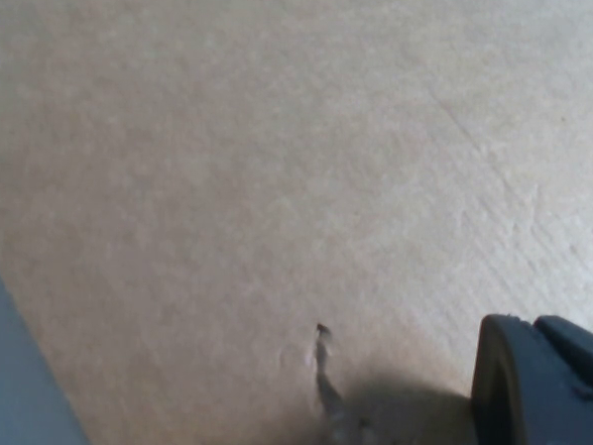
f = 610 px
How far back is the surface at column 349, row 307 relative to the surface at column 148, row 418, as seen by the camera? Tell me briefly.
Looks like 0.9 inches.
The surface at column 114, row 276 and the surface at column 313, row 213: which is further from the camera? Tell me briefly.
The surface at column 313, row 213 is farther.
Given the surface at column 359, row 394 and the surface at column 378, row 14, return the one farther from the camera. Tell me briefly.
the surface at column 378, row 14
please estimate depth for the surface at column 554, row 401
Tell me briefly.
3.4 inches from the camera.
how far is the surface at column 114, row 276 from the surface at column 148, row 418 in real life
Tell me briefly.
They're about 1.0 inches apart.
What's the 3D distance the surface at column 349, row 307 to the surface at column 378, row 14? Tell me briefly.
Looks like 3.5 inches.
